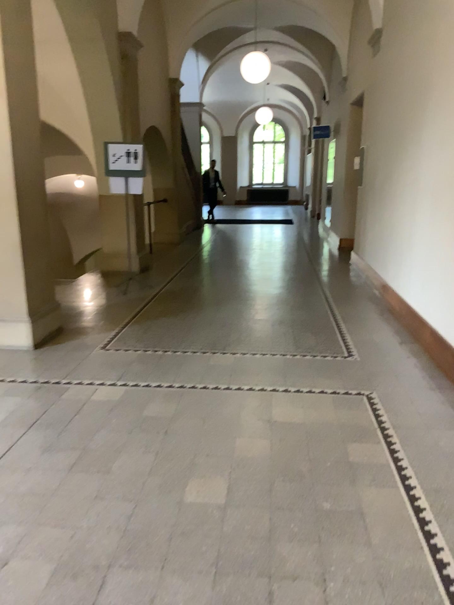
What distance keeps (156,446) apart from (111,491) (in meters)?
0.44

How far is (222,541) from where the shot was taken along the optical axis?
204 centimetres

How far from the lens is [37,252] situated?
4492 millimetres

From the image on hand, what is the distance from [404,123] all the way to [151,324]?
10.2 feet

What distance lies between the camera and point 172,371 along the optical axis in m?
3.87

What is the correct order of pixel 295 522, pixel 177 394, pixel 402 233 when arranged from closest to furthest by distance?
1. pixel 295 522
2. pixel 177 394
3. pixel 402 233

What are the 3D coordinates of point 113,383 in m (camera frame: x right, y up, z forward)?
(-0.81, -0.63, 3.64)

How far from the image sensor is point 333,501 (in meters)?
2.30

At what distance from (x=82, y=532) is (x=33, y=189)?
122 inches

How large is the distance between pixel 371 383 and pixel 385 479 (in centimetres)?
126

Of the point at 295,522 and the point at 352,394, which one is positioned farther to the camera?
the point at 352,394

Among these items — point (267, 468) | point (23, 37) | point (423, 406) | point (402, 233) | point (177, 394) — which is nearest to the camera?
point (267, 468)

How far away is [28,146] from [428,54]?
338cm

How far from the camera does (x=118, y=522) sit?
2146mm

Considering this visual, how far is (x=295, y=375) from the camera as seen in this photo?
3.79 meters

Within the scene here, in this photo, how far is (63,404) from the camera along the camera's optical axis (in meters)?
3.29

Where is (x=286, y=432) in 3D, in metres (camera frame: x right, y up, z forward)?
(0.35, -0.79, 2.93)

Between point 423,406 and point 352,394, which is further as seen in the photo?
point 352,394

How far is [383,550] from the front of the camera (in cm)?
200

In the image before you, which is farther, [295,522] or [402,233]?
[402,233]

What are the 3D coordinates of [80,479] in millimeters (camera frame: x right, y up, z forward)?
(-707, -893, 2451)

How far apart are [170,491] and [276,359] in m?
1.93

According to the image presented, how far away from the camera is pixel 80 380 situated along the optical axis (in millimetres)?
3684
